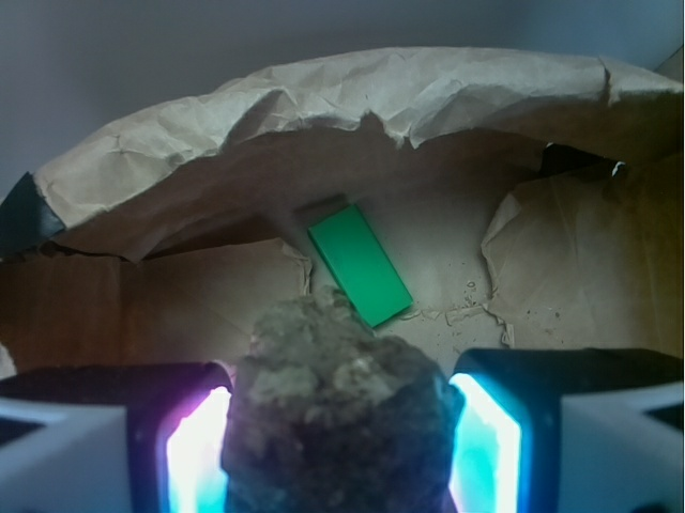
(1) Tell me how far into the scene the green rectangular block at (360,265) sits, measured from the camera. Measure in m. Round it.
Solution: 0.19 metres
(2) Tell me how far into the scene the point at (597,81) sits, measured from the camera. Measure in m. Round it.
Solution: 0.09 metres
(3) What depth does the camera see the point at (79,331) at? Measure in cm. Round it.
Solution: 16 centimetres
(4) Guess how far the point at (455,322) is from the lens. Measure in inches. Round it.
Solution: 8 inches
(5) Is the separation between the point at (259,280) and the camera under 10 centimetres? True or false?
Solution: false
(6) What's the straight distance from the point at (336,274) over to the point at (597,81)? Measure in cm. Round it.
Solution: 13 centimetres
